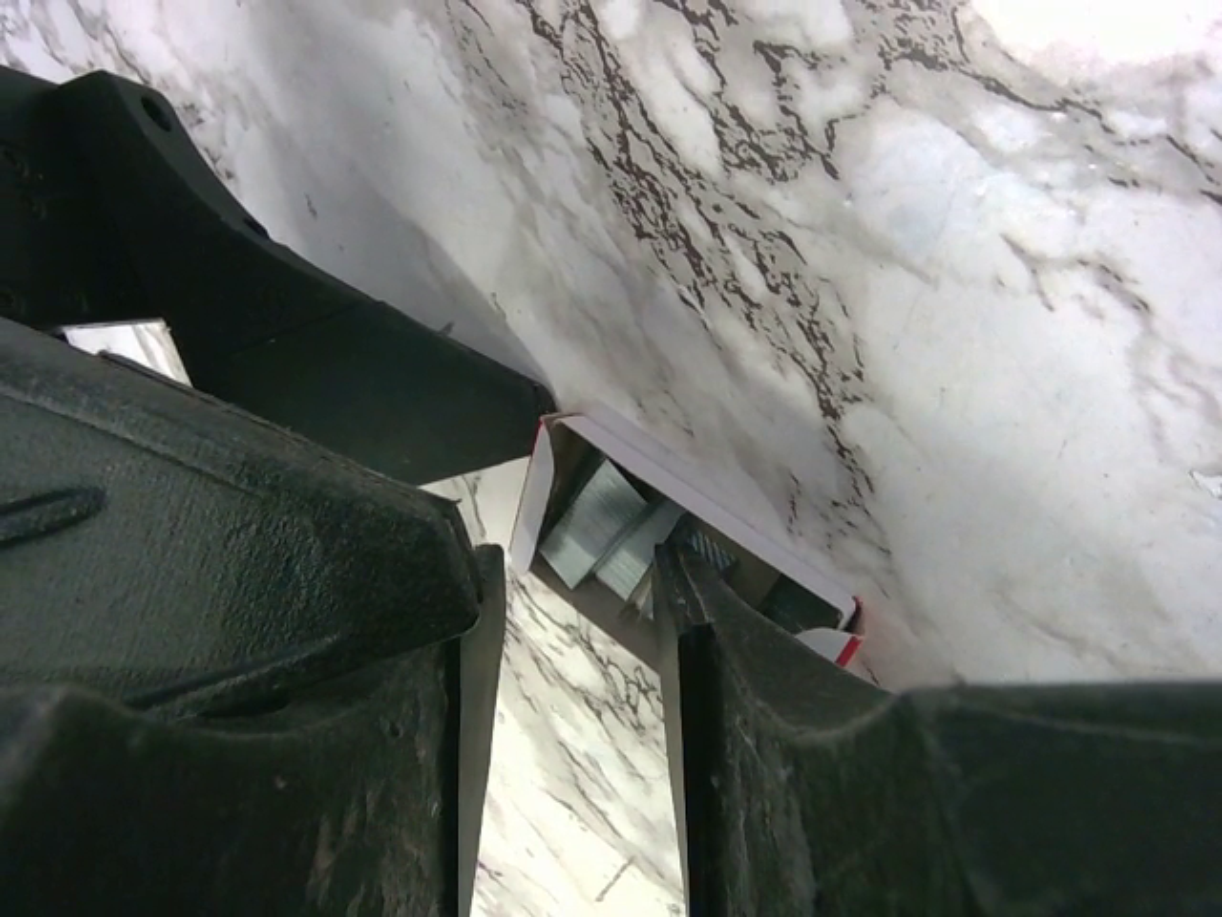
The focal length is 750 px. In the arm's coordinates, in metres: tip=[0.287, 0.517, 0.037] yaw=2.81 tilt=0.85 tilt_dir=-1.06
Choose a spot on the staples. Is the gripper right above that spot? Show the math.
Staples: at (596, 520)
Where the gripper would land: (619, 532)
Error right in the image: about -0.006 m
Error up in the image: about 0.002 m
Image right, in the arm's axes = (cos(yaw), sin(yaw)) = (cos(2.81), sin(2.81)) = (-0.946, 0.326)
Image up, in the arm's axes = (-sin(yaw), cos(yaw)) = (-0.326, -0.946)
Move = error right * image right + error up * image up = -0.006 * (-0.946, 0.326) + 0.002 * (-0.326, -0.946) = (0.005, -0.004) m
New position = tip + move = (0.287, 0.517) + (0.005, -0.004) = (0.292, 0.513) m
Distance to move = sqrt(0.005^2 + (-0.004)^2) = 0.006 m
Lined up (within 0.02 m)? 0.006 < 0.02, so yes
